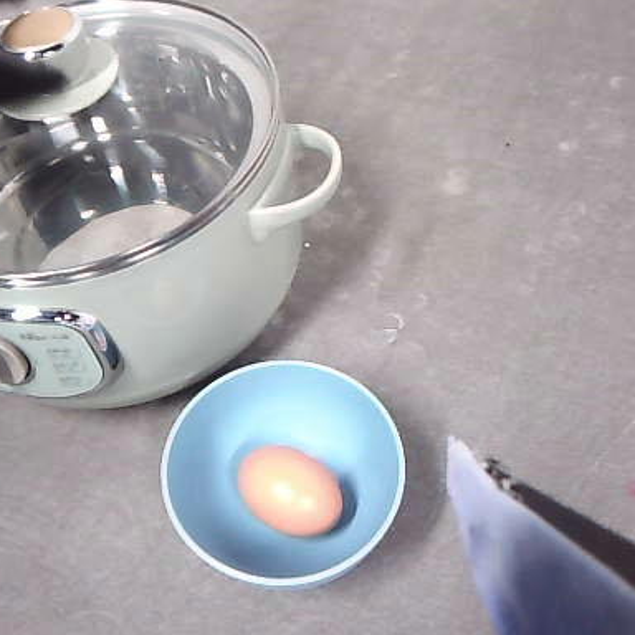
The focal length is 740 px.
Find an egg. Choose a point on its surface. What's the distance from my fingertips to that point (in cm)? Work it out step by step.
Where the fingertips would meet: pixel (224, 472), depth ≈ 13.4 cm
Egg: pixel (290, 491), depth ≈ 37.8 cm
Forward = object depth - fingertip depth = 37.8 - 13.4 = 24.4 cm
Right of the fingertips ≈ 3.3 cm
Down from the fingertips ≈ 5.7 cm
Straight-line distance = sqrt(forward^2 + right^2 + down^2) = sqrt(24.4^2 + 3.3^2 + 5.7^2) = 25.3 cm
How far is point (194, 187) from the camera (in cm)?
51.5
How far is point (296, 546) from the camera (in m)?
0.383
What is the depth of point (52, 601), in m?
0.397
